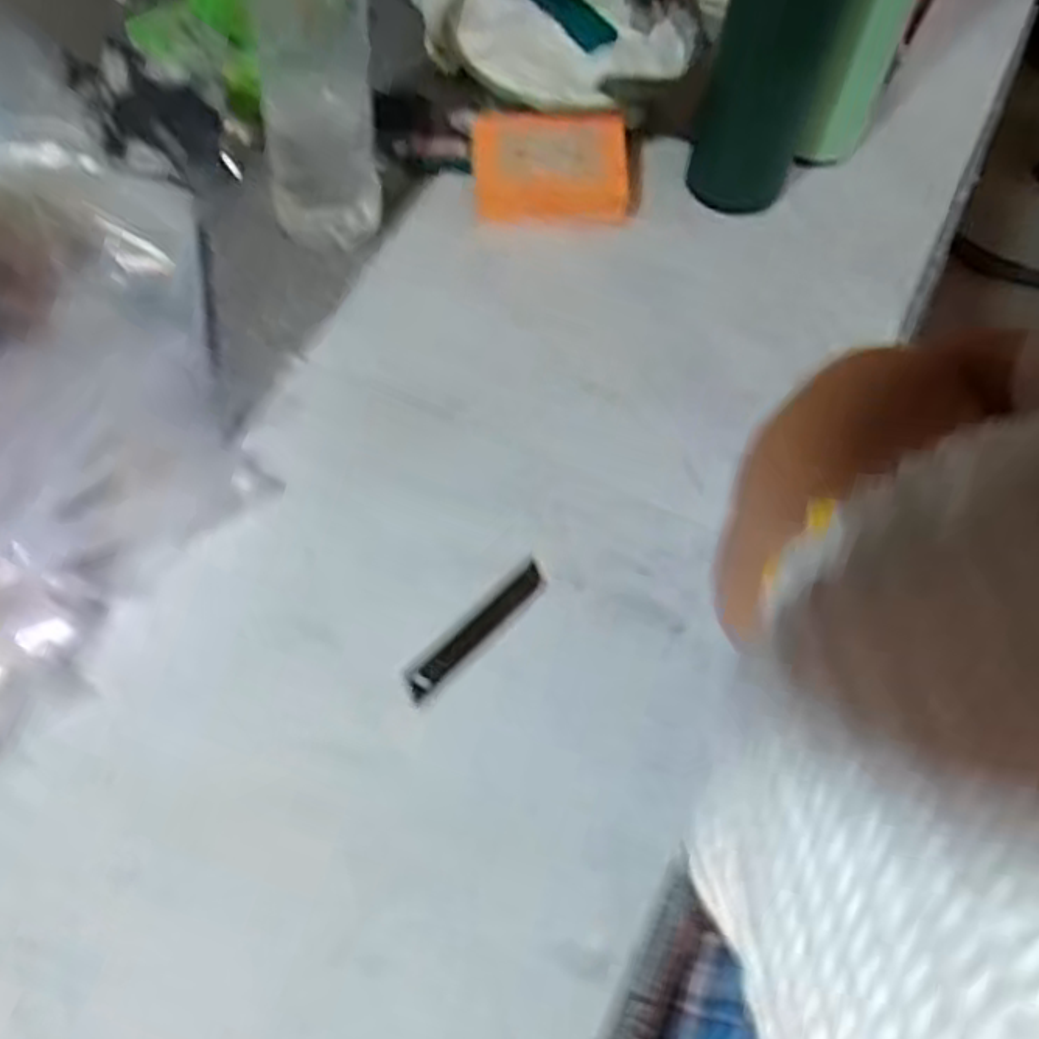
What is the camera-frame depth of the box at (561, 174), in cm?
63.5
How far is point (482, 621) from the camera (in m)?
0.51
